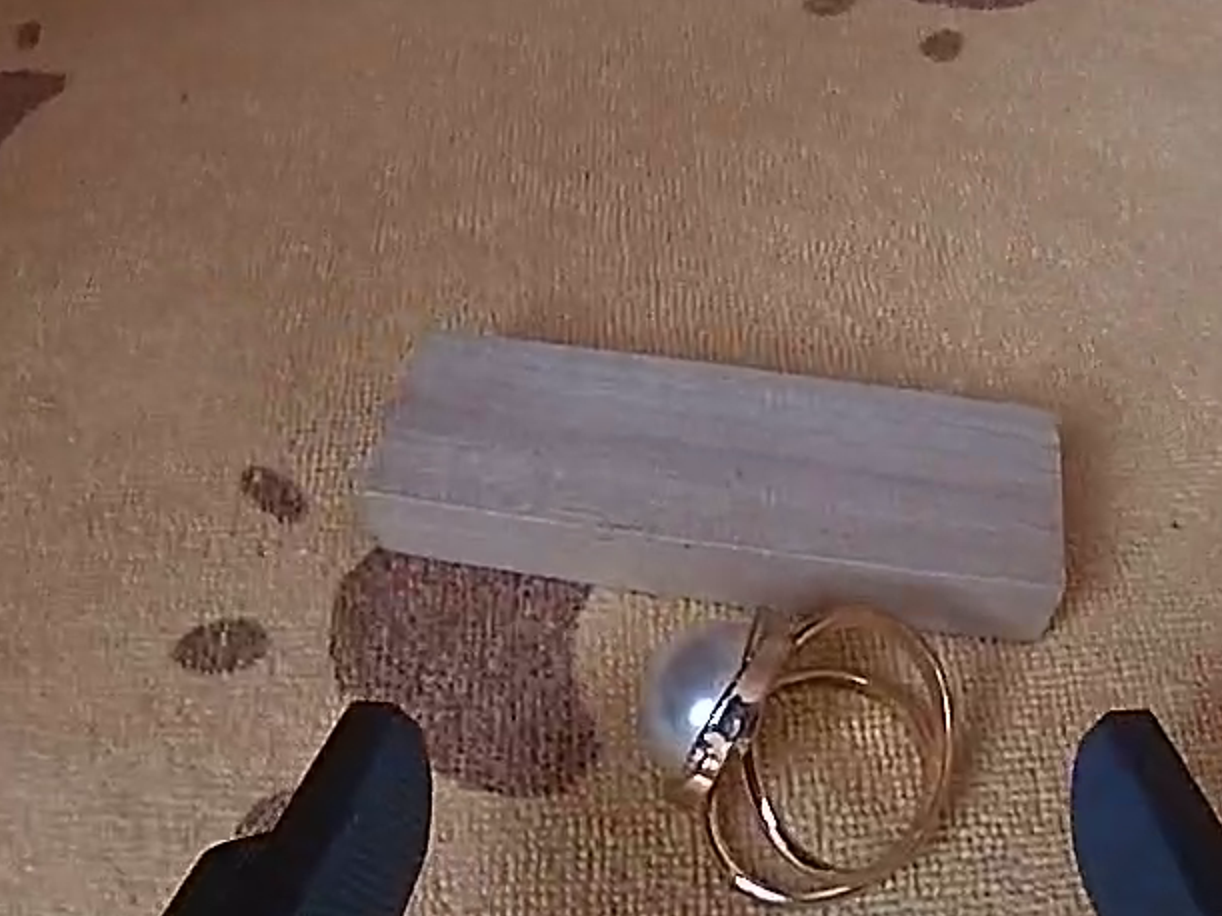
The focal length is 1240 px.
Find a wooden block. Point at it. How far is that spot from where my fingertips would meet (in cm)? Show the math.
Where the fingertips would meet: pixel (741, 730), depth ~ 13.1 cm
Wooden block: pixel (747, 487), depth ~ 15.5 cm
Forward = object depth - fingertip depth = 15.5 - 13.1 = 2.4 cm
Right of the fingertips ~ 0.1 cm
Down from the fingertips ~ -2.5 cm
Total distance = sqrt(forward**2 + right**2 + down**2) = sqrt(2.4**2 + 0.1**2 + (-2.5)**2) = 3.5 cm
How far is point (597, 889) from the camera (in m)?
0.134
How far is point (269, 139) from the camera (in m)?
0.220
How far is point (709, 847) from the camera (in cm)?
13.8
